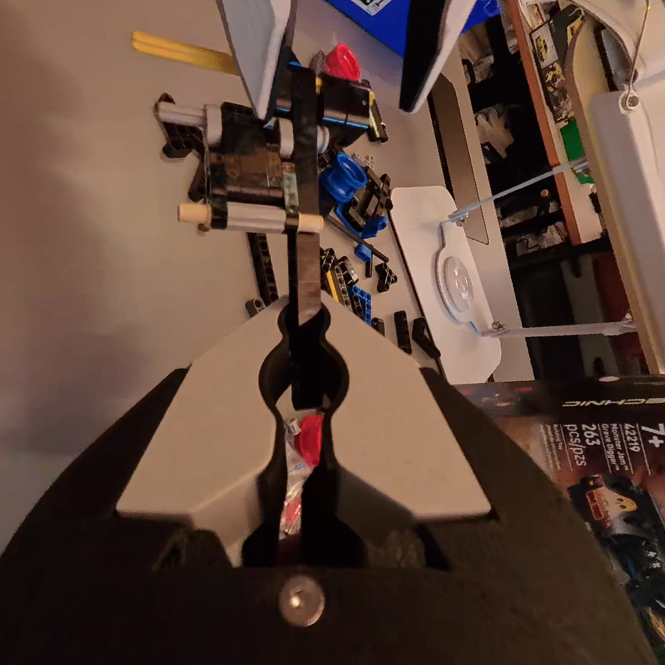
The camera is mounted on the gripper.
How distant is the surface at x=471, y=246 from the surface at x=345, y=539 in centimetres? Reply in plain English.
Roughly 42.0 cm in a straight line.
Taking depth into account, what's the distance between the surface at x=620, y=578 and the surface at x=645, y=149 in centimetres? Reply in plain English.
Looks like 27.9 cm.
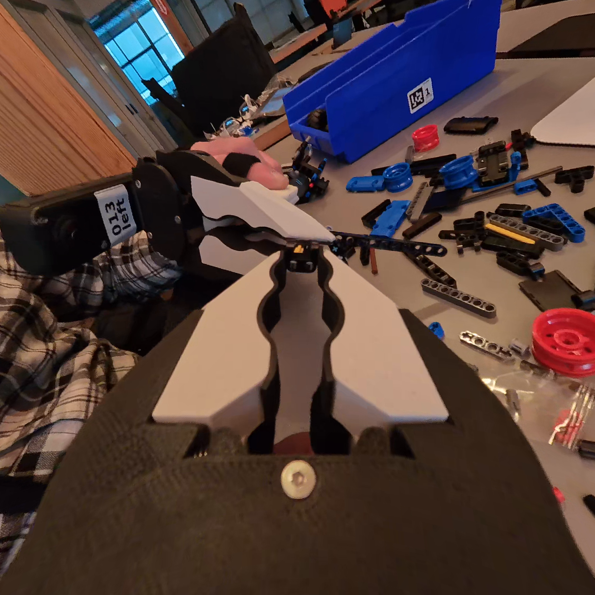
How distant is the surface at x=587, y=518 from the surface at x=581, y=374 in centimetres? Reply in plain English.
Roughly 6.2 cm in a straight line.
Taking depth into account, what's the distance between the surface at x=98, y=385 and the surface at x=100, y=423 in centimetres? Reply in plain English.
Looks like 24.9 cm.
